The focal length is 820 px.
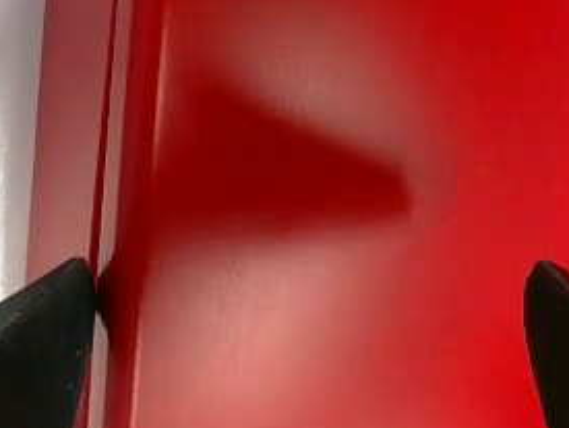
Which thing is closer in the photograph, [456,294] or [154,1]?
[154,1]

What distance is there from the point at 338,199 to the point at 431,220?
0.95 inches

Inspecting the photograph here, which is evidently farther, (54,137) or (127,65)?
(54,137)

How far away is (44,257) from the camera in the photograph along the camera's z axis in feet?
0.623

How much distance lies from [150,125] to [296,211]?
0.033 metres

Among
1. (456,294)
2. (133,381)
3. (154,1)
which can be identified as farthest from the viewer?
(456,294)

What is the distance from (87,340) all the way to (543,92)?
104mm

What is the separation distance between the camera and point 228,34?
5.22 inches

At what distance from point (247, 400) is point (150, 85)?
0.219 ft

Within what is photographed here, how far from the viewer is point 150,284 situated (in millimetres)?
144

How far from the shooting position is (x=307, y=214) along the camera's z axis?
153 mm

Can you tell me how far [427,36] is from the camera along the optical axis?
15.0 cm

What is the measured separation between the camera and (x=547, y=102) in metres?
0.170

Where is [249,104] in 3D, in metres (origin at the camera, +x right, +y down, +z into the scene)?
(-0.006, -0.019, 0.139)

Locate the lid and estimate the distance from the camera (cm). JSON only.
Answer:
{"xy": [450, 96], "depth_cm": 15.8}

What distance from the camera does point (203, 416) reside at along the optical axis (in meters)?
0.159

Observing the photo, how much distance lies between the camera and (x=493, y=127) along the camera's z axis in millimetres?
166

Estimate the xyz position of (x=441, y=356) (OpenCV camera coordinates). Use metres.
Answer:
(0.036, 0.032, 0.183)
